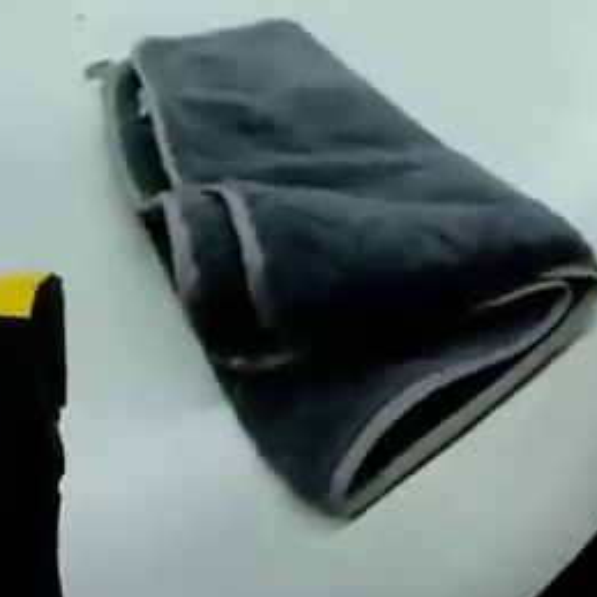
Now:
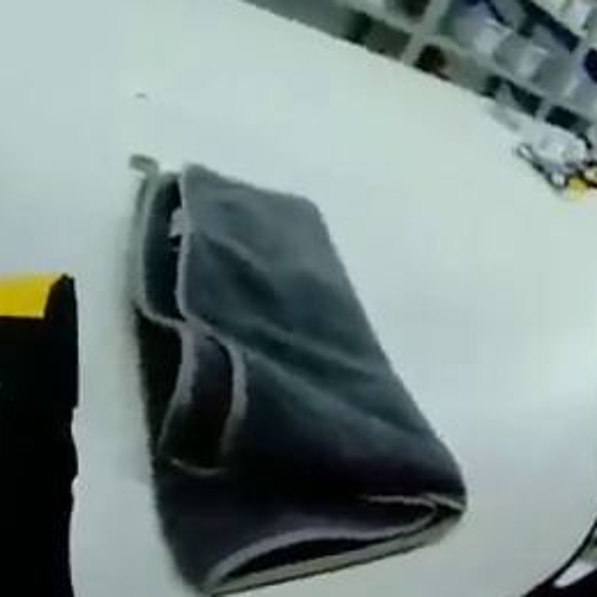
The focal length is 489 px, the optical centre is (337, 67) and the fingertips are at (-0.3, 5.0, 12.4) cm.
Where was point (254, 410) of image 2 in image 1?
[282, 255]
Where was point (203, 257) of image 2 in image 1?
[183, 120]
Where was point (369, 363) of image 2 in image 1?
[414, 149]
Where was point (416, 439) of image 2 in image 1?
[505, 209]
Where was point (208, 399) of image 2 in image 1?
[217, 264]
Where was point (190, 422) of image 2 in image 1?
[208, 300]
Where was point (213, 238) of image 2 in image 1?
[186, 97]
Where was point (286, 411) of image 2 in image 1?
[323, 240]
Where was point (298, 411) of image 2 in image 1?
[339, 233]
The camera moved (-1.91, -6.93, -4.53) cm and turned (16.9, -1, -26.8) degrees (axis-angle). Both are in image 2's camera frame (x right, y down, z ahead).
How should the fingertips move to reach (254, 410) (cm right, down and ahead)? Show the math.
Match in image 1: (282, 255)
Lens distortion: too large to triangulate
Depth by eye ≈ 18.9 cm
Right of the camera ≈ -4.0 cm
Down from the camera ≈ 16.4 cm
From the fingertips = (right, down, depth) − fingertips = (-4.0, 16.4, 18.9) − (-0.3, 5.0, 12.4) = (-3.7, 11.4, 6.5) cm
Between the fingers? no
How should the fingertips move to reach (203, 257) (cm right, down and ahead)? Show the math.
Match in image 1: (183, 120)
Lens distortion: too large to triangulate
Depth by eye ≈ 32.9 cm
Right of the camera ≈ -9.8 cm
Down from the camera ≈ 13.9 cm
From the fingertips = (right, down, depth) − fingertips = (-9.8, 13.9, 32.9) − (-0.3, 5.0, 12.4) = (-9.5, 8.9, 20.5) cm
Between the fingers? no
